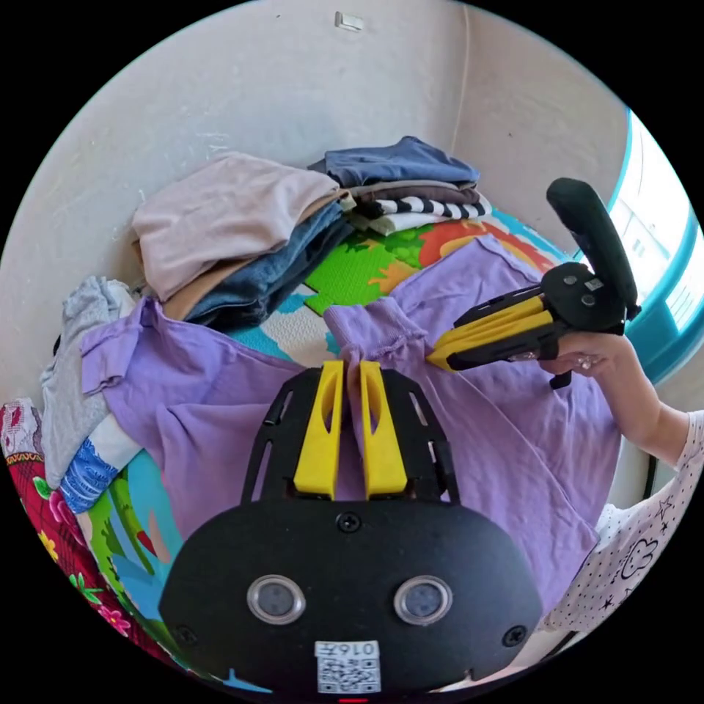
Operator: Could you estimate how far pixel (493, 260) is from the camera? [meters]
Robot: Looks like 0.391 m.
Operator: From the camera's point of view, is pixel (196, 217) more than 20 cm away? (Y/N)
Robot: Y
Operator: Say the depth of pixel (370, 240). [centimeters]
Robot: The camera is 45.3 cm from pixel (370, 240).
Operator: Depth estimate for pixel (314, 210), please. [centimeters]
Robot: Depth: 30.2 cm.
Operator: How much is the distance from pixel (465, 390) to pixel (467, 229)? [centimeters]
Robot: 51.9 cm or so.
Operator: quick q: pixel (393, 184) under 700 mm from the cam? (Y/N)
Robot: Y
